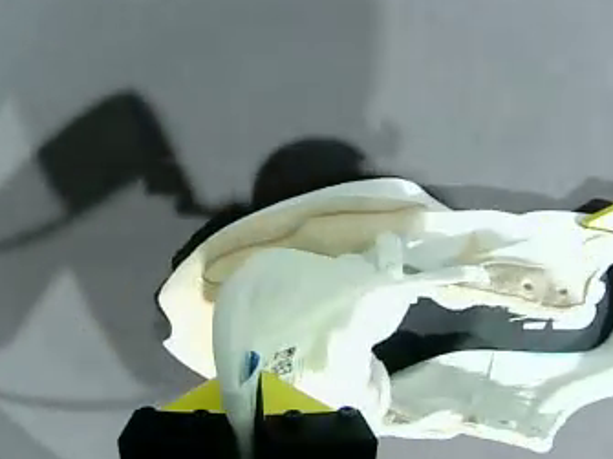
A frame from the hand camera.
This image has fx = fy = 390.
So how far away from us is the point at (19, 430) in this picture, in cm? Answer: 24.7
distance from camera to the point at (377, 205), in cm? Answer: 19.2
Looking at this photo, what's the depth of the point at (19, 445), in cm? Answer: 25.1
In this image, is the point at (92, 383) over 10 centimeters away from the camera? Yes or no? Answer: Yes.
